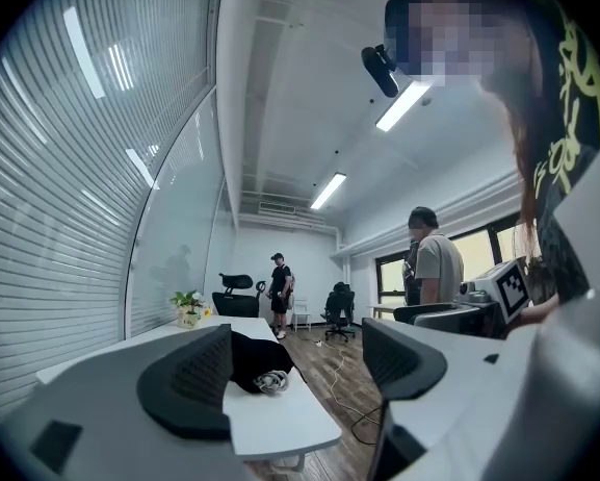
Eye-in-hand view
Q: Point 354,150 closer than 5.4 metres to the lens?
A) No
B) Yes
A: B
Q: Point 318,158 closer than 1.5 metres to the lens?
A) No
B) Yes
A: A
Q: Point 407,209 closer than 5.7 metres to the lens?
A) No
B) Yes
A: B
Q: Point 302,140 closer than 3.2 metres to the lens?
A) Yes
B) No
A: A
Q: Point 260,198 closer than 2.3 metres to the lens?
A) No
B) Yes
A: A
Q: Point 313,299 closer than 5.2 metres to the lens?
A) Yes
B) No
A: A
Q: Does point 244,210 lie beyond 5.2 metres of the camera?
A) Yes
B) No
A: B
